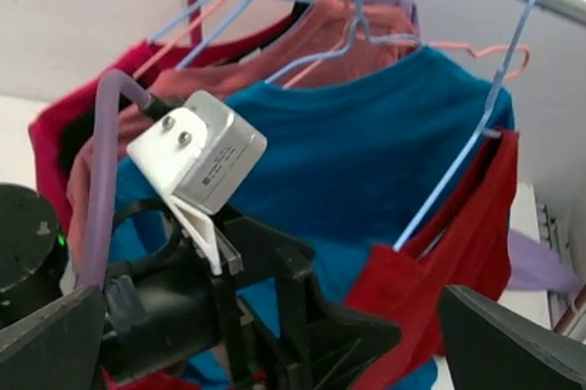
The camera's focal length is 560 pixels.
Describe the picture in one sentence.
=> A robot's wrist camera looks past a black gripper arm with a small silver camera on it toward blue, red and pink garments on plastic hangers.
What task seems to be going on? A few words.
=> Handling clothes on hangers
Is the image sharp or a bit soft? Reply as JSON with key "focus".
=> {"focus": "a bit soft"}
How much distance separates the camera from the teal shirt at (369, 148), in centimetres?
=> 54.4 centimeters.
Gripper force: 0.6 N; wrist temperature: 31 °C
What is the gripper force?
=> The gripper force is 0.6 N.
For the teal shirt at (369, 148), what's the left/right correction for the gripper, in centimetres?
=> 9.5 centimeters to the right.
